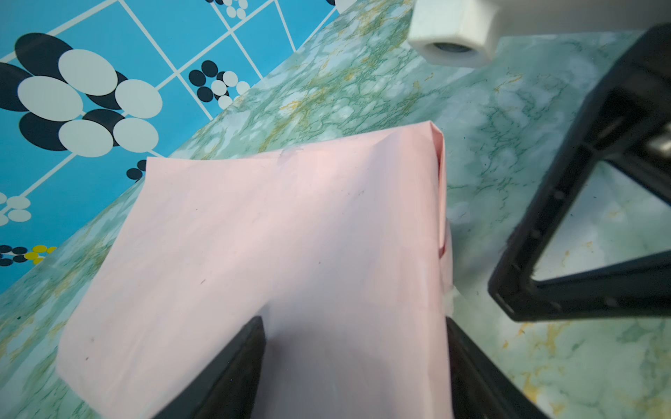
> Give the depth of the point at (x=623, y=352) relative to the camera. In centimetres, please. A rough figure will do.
About 11 cm.
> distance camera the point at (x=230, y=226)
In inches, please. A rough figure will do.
About 5 in.
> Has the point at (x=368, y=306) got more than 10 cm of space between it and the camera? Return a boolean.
False
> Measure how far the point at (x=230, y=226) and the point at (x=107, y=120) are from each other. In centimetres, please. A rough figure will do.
About 40 cm.
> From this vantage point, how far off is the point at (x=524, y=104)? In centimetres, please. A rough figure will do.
About 20 cm.
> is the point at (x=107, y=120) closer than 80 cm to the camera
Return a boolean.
True
